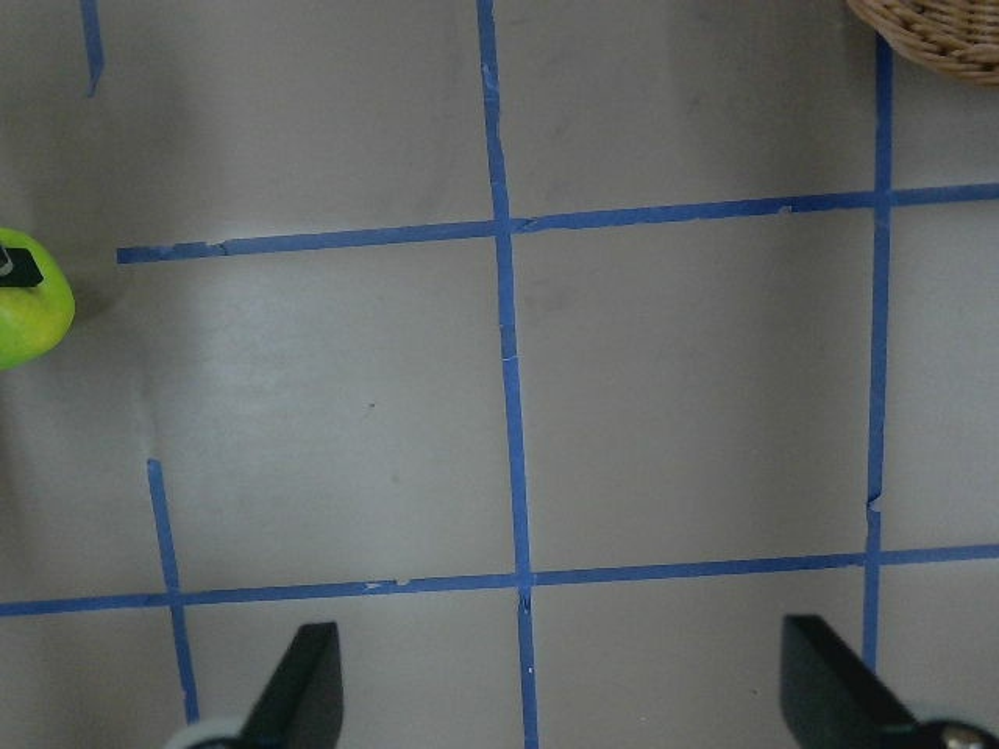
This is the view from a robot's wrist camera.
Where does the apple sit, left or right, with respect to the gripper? Easy: left.
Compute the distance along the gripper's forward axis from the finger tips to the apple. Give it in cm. That'd be 25.6 cm.
